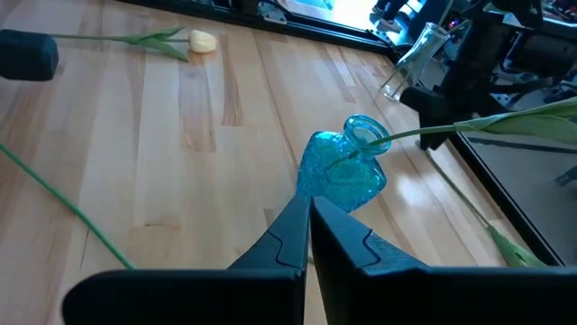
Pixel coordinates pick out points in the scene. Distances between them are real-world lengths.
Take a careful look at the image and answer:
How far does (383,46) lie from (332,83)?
0.249m

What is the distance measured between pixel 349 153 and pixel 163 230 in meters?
0.191

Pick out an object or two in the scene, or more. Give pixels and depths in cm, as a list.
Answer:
- blue vase (347, 171): 28.2 cm
- cream tulip (200, 40): 45.9 cm

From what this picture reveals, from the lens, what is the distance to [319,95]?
51.1 cm

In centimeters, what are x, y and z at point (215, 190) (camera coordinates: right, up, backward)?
(-7.9, -3.4, -32.4)

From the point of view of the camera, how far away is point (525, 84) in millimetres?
374

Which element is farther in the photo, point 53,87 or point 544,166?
point 544,166

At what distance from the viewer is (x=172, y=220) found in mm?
286

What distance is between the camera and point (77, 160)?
292mm

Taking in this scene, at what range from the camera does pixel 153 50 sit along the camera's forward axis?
440 mm

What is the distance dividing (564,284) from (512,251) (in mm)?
486

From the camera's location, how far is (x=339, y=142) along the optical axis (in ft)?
0.924

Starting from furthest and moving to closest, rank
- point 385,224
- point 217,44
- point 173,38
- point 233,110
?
point 217,44
point 173,38
point 233,110
point 385,224

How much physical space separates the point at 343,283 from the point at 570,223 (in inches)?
109.70

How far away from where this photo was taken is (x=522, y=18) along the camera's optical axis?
1.134 ft

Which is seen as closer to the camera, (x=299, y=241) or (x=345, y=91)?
(x=299, y=241)

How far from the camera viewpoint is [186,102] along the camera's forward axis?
393mm

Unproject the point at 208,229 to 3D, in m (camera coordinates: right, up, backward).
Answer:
(-0.078, -0.071, -0.293)
